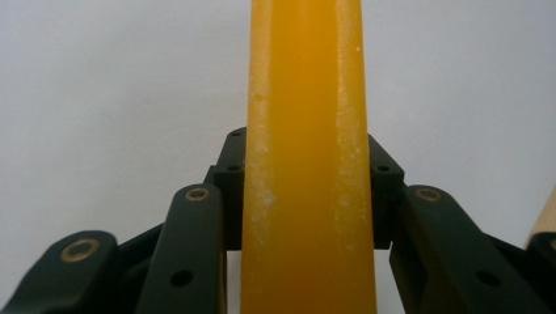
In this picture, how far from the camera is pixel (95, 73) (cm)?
15.0
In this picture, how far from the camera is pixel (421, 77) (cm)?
17.0
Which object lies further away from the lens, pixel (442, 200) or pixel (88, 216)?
pixel (88, 216)
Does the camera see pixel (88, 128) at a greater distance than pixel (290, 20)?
Yes.
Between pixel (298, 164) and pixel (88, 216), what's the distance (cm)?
11.7
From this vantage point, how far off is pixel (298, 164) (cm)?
7.4
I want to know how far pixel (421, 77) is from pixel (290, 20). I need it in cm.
12.1
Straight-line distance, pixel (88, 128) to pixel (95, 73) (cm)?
3.1
